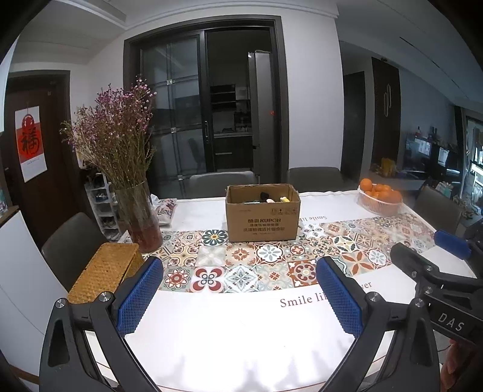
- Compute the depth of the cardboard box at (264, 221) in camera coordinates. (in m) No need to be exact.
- I'd say 0.58 meters.
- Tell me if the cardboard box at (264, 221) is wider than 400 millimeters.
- no
